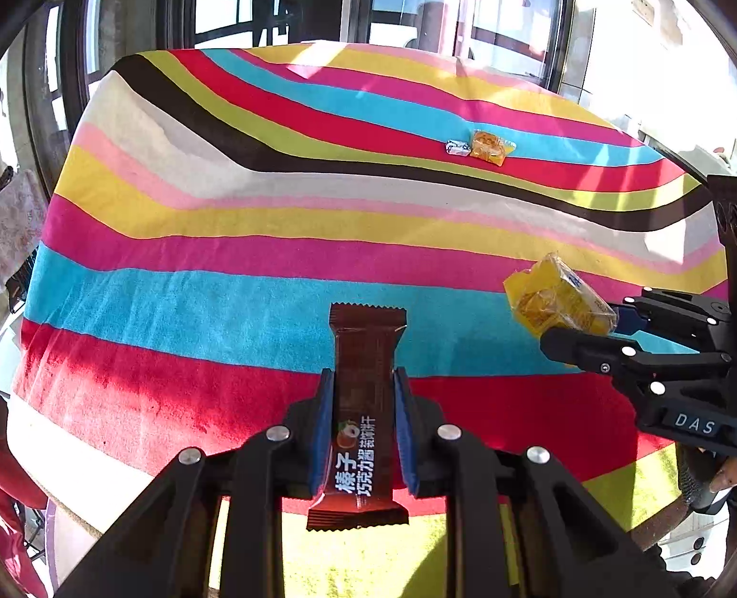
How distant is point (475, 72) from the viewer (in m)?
0.372

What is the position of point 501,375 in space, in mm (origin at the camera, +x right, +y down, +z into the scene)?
(72, 41, 144)

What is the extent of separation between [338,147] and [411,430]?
0.364 metres

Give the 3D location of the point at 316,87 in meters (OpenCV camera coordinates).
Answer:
(-0.080, -0.333, 0.369)

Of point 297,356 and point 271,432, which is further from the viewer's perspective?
point 297,356

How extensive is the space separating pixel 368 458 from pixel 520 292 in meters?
0.109

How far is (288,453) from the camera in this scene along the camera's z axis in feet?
0.239

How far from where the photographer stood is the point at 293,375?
5.32 inches

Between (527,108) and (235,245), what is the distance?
528 millimetres

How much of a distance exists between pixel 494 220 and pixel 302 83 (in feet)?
1.189

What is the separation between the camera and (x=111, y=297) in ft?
0.502

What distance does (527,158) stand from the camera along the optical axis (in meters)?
0.402

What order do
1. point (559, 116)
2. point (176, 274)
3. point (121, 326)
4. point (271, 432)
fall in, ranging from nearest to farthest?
1. point (271, 432)
2. point (121, 326)
3. point (176, 274)
4. point (559, 116)

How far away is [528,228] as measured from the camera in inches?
10.29

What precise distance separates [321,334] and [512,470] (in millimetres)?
114

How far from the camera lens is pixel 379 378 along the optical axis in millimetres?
114

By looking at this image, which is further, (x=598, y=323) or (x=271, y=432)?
(x=598, y=323)

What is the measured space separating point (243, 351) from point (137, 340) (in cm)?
7.3

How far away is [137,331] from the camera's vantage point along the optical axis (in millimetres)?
139

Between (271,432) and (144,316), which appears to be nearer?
(271,432)

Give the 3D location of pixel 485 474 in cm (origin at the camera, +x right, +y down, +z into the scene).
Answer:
(2.9, 4.3, 6.0)

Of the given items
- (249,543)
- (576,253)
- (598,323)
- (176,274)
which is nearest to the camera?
(249,543)

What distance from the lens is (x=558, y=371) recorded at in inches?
5.76
